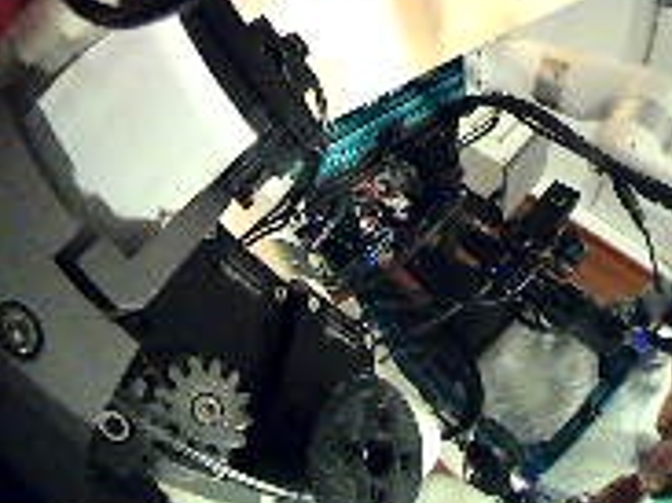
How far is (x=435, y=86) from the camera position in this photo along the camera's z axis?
1.153 feet

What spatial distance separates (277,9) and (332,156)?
0.703 feet

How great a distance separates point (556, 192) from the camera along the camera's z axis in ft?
0.784

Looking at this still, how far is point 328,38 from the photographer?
20.0 centimetres

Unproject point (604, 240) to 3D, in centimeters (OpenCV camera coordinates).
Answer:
(138.2, 10.7, 112.3)

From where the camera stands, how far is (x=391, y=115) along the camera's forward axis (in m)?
0.360

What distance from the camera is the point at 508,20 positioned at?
0.850ft

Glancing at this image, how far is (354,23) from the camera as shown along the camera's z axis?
7.75 inches

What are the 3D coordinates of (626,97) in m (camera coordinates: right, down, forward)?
(0.336, -0.134, 0.178)

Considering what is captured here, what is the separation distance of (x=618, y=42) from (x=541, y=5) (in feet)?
2.424

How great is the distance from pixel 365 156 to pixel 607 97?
1.147 feet

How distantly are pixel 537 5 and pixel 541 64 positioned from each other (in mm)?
160

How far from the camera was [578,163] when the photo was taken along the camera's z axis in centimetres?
105.6

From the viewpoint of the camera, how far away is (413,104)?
36.0cm

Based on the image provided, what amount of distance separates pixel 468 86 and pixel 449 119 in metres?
0.068

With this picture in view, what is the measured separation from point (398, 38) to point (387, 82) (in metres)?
0.052

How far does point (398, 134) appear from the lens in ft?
1.252

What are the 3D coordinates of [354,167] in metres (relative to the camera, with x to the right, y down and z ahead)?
(0.026, -0.121, 0.400)
